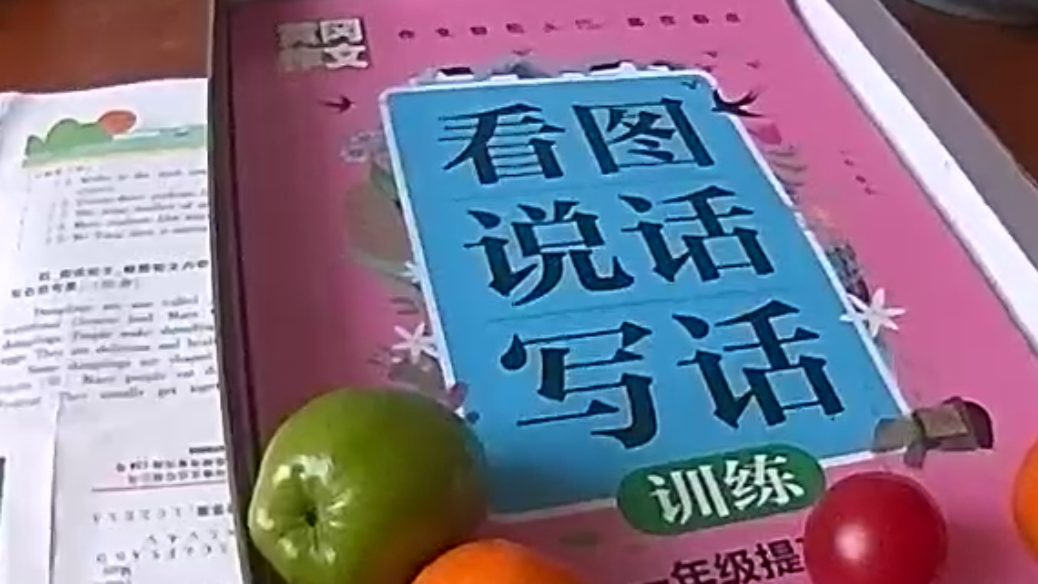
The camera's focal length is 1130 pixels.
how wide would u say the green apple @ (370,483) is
4.5 centimeters.
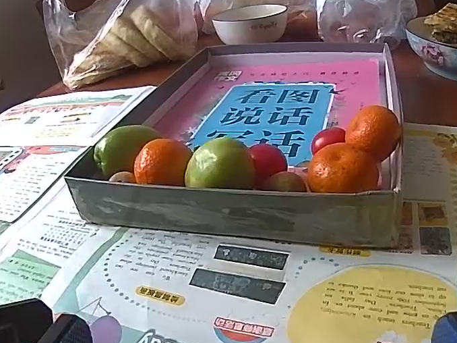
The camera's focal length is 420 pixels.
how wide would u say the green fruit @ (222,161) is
3.8 centimeters.
